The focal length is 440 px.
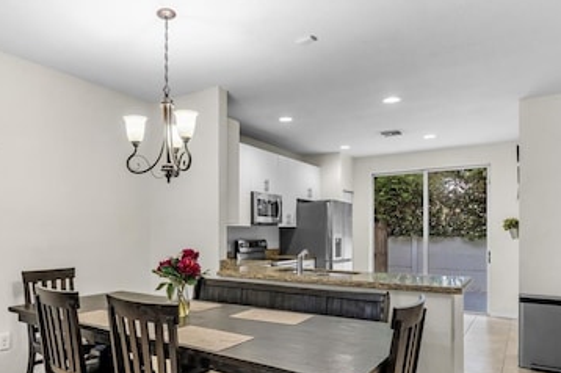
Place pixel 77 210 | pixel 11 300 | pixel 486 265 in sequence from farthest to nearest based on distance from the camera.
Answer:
pixel 486 265 → pixel 77 210 → pixel 11 300

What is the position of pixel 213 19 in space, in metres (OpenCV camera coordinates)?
(-0.42, -1.00, 2.75)

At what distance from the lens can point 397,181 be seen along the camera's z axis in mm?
7557

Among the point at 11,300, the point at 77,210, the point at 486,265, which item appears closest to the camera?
the point at 11,300

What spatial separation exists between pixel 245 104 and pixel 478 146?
13.3 feet

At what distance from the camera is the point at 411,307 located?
5.88ft

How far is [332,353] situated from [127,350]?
0.90 meters

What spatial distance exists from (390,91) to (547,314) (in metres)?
2.38

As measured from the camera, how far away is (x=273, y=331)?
7.44 ft

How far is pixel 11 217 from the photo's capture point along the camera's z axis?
3.04 meters

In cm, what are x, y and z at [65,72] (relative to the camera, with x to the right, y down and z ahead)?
(-177, -92, 349)

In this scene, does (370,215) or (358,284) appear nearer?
(358,284)

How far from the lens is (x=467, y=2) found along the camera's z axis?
273cm

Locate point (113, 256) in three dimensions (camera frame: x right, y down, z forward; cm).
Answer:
(-154, 64, 384)

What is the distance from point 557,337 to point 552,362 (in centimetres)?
22

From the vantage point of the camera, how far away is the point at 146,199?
4.25m

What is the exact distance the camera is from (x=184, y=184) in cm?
413

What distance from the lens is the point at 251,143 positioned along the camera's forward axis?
5980mm

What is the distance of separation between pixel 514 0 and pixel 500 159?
4.52 m

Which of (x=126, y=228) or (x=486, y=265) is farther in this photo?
(x=486, y=265)

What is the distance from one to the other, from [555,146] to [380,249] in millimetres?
3473

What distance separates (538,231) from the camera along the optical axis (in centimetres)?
456
